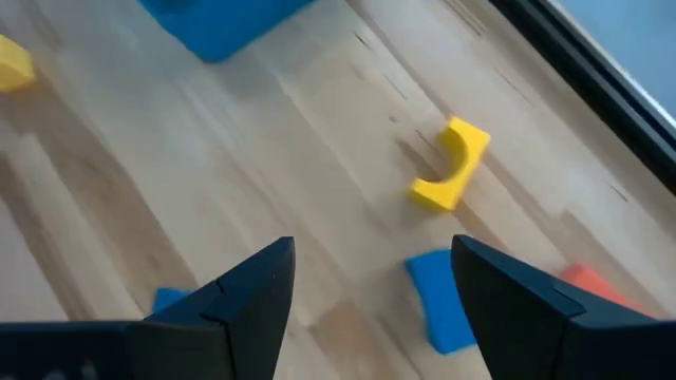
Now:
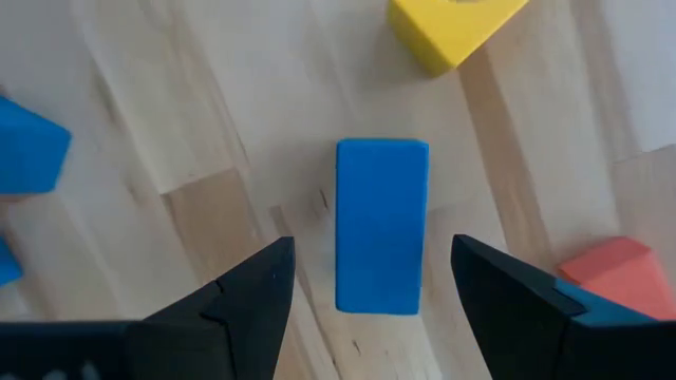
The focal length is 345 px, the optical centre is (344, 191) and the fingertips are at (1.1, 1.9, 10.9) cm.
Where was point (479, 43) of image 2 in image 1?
[456, 197]
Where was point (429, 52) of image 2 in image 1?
[433, 206]
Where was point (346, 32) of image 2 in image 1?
[385, 206]
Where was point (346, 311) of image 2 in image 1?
[444, 353]
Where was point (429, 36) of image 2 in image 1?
[432, 199]
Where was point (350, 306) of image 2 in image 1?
[448, 348]
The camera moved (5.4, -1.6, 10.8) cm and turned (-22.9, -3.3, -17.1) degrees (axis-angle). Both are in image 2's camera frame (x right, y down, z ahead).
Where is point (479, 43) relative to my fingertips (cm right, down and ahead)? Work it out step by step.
Match in image 1: (456, 197)
Lens distortion: small
Without the rotation = (456, 197) rotated by (22.9, 3.3, 17.1) degrees = (500, 93)
Shift in y = 93 - 43 = 50 px
Pixels from centre = 93 - 191 = -98 px
Depth = (focal length · move down - pixels from centre · move ahead) / shift = (345 · (-1.6) - (-98) · 10.8) / 50 = (-552 - (-1058.4)) / 50 = 506.4 / 50 = 10.1 cm
Right of the camera = (x - centre x) · depth / focal length = (479 - 344) · 10.1 / 345 = 4.0 cm
Down from the camera = (y - centre y) · depth / focal length = (43 - 191) · 10.1 / 345 = -4.3 cm
From the fingertips = (right, down, depth) - fingertips = (4.0, -4.3, 10.1) - (1.1, 1.9, 10.9) = (2.9, -6.2, -0.8) cm
If I closed now, would that point be between the fingertips? no
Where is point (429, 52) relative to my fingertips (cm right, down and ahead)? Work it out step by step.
Match in image 1: (433, 206)
Lens distortion: small
Without the rotation = (433, 206) rotated by (22.9, 3.3, 17.1) degrees = (472, 95)
Shift in x = 472 - 429 = 43 px
Pixels from centre = 472 - 344 = 128 px
Depth = (focal length · move right - pixels from centre · move ahead) / shift = (345 · 5.4 - 128 · 10.8) / 43 = (1863 - 1382.4) / 43 = 480.6 / 43 = 11.2 cm
Right of the camera = (x - centre x) · depth / focal length = (429 - 344) · 11.2 / 345 = 2.8 cm
Down from the camera = (y - centre y) · depth / focal length = (52 - 191) · 11.2 / 345 = -4.5 cm
From the fingertips = (right, down, depth) - fingertips = (2.8, -4.5, 11.2) - (1.1, 1.9, 10.9) = (1.7, -6.4, 0.3) cm
If I closed now, would that point be between the fingertips? no
